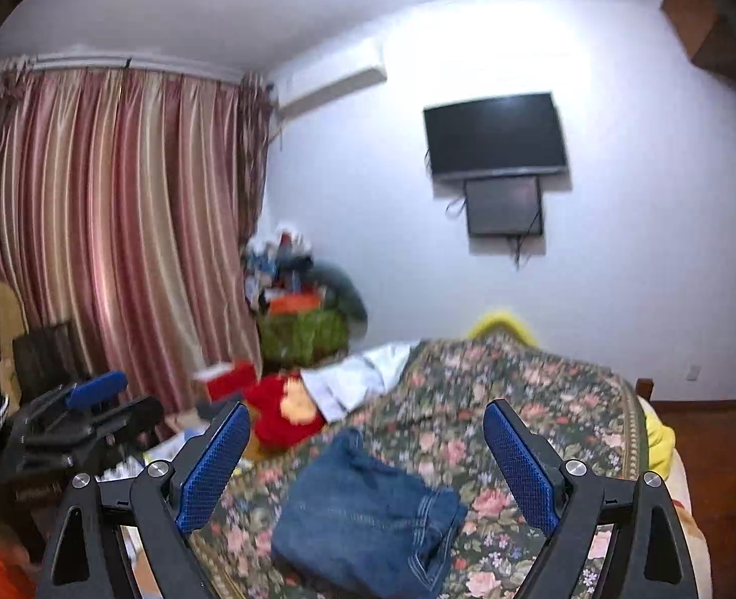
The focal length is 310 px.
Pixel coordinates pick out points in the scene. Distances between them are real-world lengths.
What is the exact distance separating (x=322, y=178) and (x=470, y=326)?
137.2 centimetres

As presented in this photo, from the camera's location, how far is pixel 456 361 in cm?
91.7

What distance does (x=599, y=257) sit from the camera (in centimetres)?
124.7

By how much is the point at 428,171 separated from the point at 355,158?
0.51 meters

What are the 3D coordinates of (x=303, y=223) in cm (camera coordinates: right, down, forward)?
(-46.7, -55.6, 218.1)

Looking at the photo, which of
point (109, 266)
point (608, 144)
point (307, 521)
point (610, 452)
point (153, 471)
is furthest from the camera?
point (109, 266)

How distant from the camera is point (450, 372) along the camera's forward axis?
0.87 meters

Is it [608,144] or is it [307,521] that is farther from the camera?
[608,144]

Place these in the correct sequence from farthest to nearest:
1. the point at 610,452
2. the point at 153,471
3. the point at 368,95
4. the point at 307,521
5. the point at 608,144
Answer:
the point at 368,95 > the point at 608,144 > the point at 610,452 > the point at 307,521 > the point at 153,471

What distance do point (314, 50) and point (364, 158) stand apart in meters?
1.00

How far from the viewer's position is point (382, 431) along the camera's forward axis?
26.35 inches

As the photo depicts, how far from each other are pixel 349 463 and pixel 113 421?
430mm

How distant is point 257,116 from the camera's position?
2.02m

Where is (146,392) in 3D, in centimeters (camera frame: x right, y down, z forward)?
(-123.6, 50.0, 134.5)

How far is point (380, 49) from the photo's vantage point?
5.044 feet

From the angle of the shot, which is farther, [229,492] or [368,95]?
[368,95]

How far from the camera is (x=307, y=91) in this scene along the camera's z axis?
70.25 inches

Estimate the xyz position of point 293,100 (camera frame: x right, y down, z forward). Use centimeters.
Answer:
(-52.8, -143.9, 186.3)

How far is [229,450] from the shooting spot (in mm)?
84

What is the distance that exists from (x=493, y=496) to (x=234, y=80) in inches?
111.76

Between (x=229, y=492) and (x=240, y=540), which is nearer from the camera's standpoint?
(x=240, y=540)

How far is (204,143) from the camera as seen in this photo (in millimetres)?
1736

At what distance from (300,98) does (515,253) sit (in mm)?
1758
